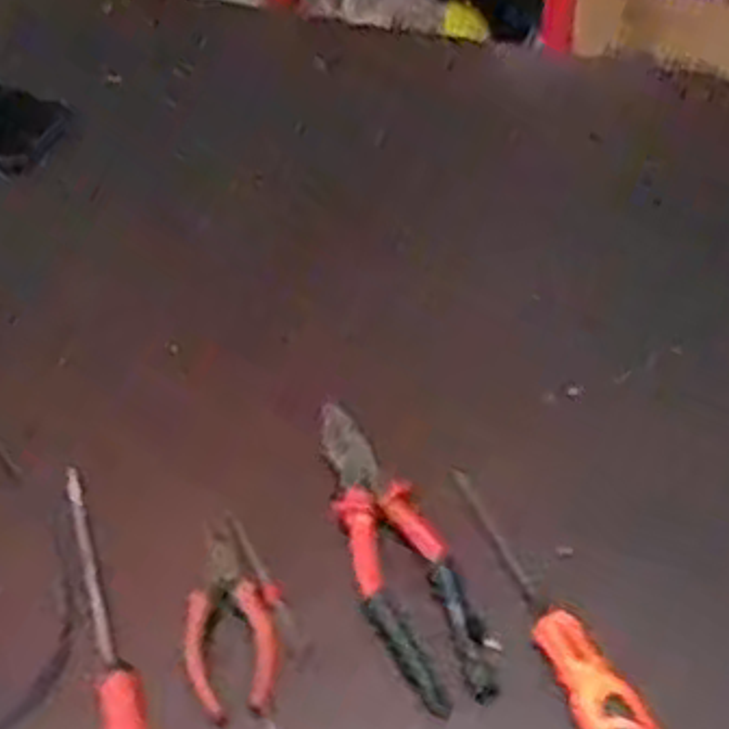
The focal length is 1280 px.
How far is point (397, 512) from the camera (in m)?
0.76
